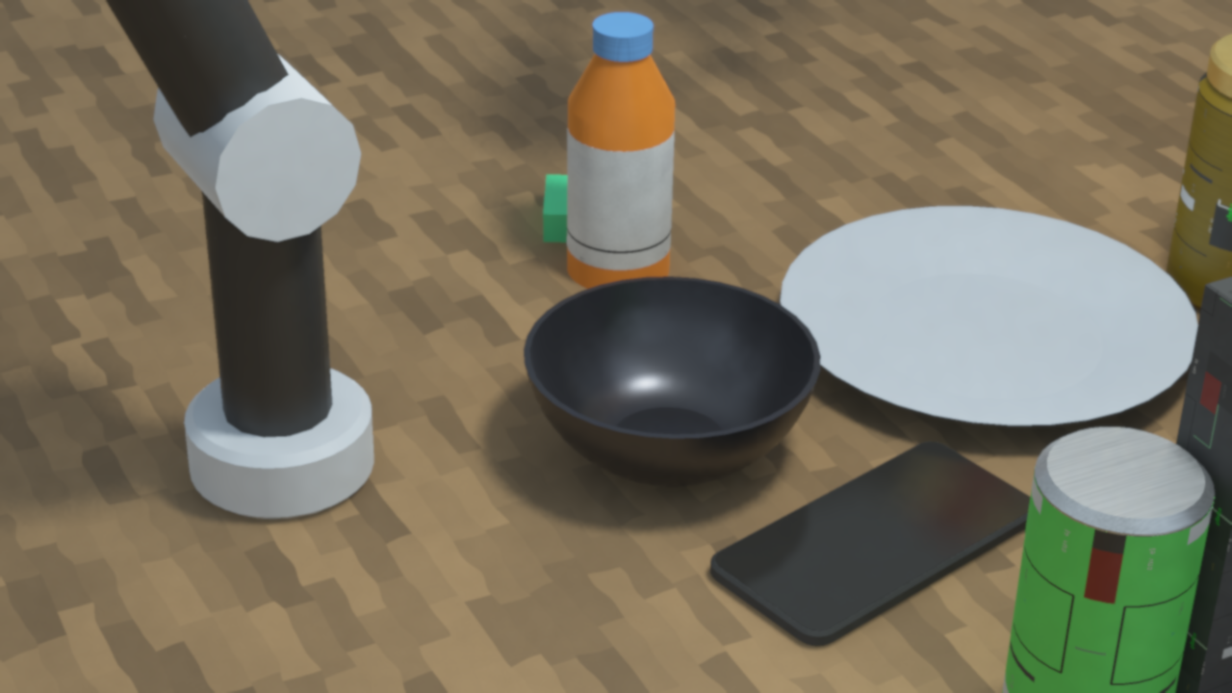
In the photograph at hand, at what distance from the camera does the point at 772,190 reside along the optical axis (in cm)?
126.2

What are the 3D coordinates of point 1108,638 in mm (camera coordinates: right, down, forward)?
(184, 109, 831)

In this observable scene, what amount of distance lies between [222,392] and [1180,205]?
501mm

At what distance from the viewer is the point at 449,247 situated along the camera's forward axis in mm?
1202

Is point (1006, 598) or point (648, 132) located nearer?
point (1006, 598)

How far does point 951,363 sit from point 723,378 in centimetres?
12.0

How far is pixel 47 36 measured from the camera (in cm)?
141.8

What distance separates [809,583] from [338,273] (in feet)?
1.15

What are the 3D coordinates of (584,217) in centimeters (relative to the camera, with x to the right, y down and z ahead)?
(-1.6, -6.7, 114.6)

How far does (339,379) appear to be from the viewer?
1029mm

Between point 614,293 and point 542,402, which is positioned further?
point 614,293

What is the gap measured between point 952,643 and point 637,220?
310 mm

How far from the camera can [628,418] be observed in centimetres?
106.1

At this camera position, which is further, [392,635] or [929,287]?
[929,287]

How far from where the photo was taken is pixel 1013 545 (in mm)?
990

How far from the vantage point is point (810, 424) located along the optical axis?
106.6 cm

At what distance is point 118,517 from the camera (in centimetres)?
99.6
